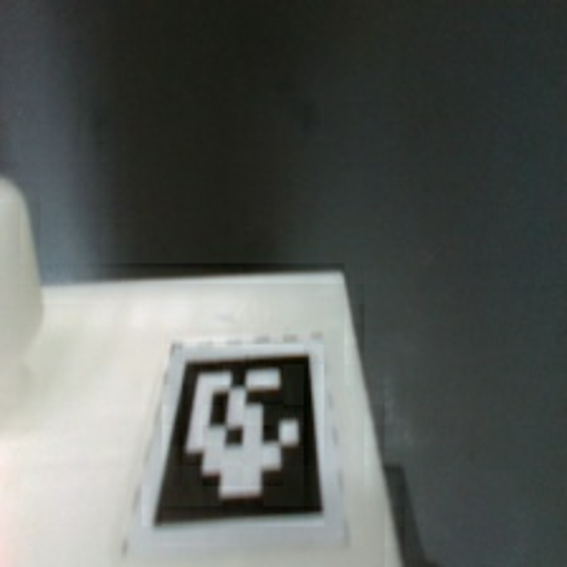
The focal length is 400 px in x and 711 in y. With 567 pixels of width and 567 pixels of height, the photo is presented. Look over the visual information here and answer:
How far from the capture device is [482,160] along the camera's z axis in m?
0.14

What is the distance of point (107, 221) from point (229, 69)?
0.168ft

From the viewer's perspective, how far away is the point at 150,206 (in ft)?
0.45

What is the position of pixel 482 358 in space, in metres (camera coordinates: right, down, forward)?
(0.076, 0.017, 0.156)

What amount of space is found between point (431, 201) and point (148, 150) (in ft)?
0.32

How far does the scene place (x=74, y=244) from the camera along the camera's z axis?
138mm

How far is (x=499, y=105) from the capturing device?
0.13 meters

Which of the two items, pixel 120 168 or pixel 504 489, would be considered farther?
pixel 504 489

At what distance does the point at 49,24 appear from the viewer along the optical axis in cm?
12.2

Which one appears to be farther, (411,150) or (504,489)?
(504,489)

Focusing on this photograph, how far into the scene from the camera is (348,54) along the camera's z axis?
128mm

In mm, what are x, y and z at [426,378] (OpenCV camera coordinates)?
(54, 22, 157)

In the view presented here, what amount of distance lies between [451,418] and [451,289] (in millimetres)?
33

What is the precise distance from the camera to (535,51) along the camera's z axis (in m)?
0.13

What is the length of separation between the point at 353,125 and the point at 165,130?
0.06m

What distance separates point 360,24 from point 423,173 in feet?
0.12

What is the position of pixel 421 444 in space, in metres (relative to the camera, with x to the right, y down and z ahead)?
(0.055, 0.038, 0.164)

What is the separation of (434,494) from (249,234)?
0.10 metres

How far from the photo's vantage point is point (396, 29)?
0.417 ft

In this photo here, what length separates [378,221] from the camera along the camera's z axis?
0.463ft
